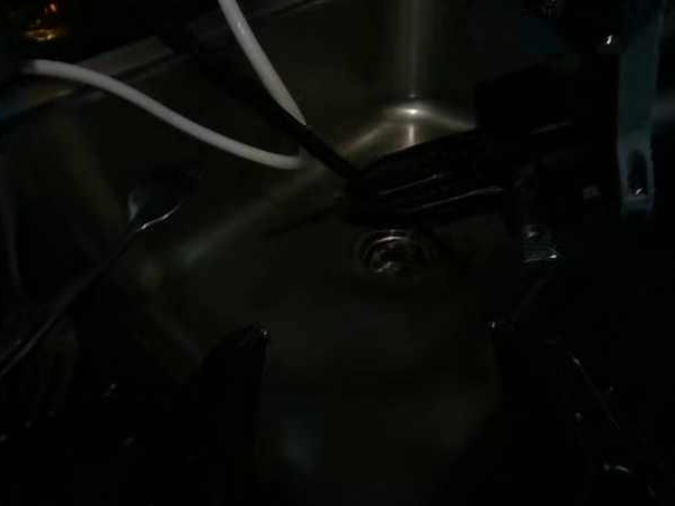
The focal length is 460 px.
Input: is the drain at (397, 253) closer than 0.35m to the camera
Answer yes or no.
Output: no
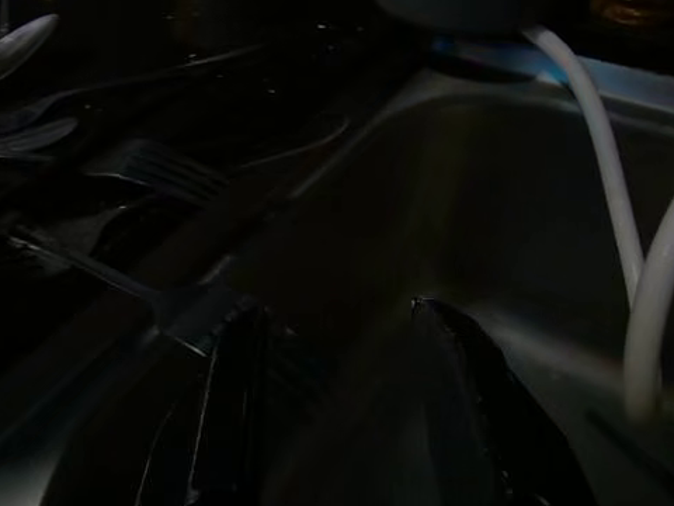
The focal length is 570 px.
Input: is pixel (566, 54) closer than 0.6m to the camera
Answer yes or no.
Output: yes
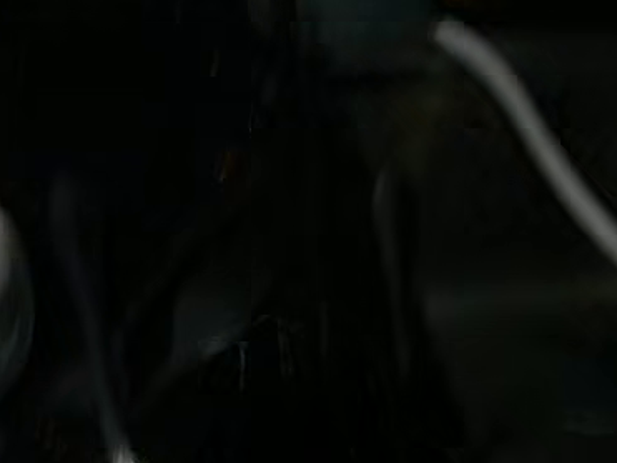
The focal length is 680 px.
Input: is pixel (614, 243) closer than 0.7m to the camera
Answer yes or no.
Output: yes
